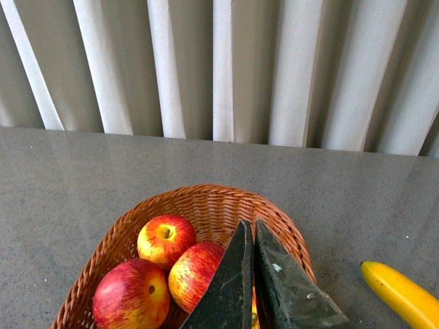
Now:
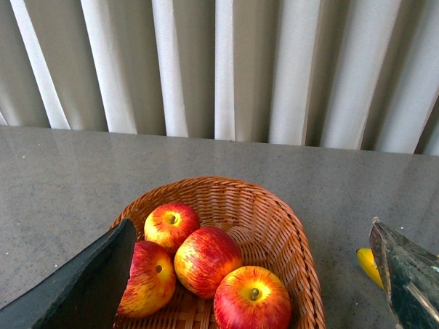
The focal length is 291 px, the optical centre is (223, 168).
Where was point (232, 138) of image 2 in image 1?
[231, 139]
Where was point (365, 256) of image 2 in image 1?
[370, 270]
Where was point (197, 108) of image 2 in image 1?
[194, 109]
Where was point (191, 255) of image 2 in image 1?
[186, 275]
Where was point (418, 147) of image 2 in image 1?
[423, 148]
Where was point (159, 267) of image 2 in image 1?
[152, 287]
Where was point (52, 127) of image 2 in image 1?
[46, 128]
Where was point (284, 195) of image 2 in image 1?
[285, 201]
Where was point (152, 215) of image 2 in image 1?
[146, 228]
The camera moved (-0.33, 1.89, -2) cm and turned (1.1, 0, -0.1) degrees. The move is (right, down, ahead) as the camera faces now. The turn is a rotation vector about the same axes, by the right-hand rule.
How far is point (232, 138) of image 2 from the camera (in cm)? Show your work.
In image 1: (231, 139)
Lens distortion: small
With the camera's turn undone = (231, 139) rotated by (-1.1, 0, 0.1) degrees = (231, 145)
Shift in y = 145 - 138 = 7 px, too small to triangulate
Estimated depth ≈ 69.3 cm
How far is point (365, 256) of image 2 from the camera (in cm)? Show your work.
In image 1: (370, 270)
Lens distortion: small
With the camera's turn undone = (370, 270) rotated by (-1.1, 0, 0.1) degrees = (371, 277)
Shift in y = 277 - 256 = 21 px
Pixels from centre = 277 - 168 = 109 px
Depth = (focal length · move down - pixels from centre · move ahead) / shift = (291 · 1.89 - 109 · (-2)) / 21 = (549.99 - (-218)) / 21 = 767.99 / 21 = 36.6 cm
